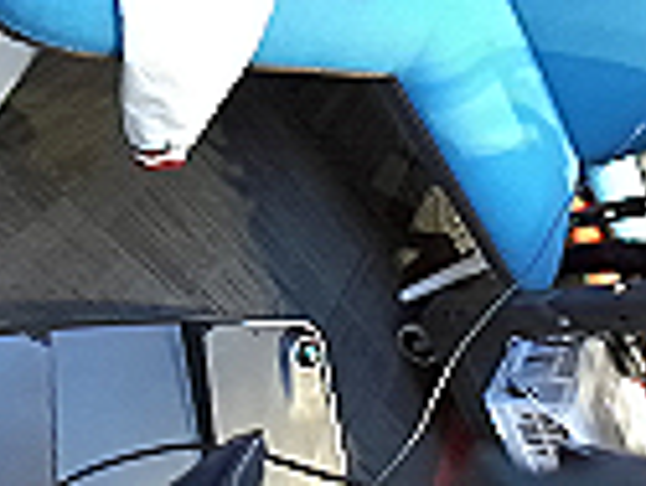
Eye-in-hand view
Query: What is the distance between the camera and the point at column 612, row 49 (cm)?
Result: 100.6
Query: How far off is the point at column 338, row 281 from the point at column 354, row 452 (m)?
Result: 0.430
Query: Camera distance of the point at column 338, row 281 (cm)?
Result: 123.4
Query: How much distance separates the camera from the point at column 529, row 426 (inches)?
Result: 45.6
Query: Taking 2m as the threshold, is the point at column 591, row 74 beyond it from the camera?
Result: No
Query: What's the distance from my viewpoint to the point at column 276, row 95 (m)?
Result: 1.219
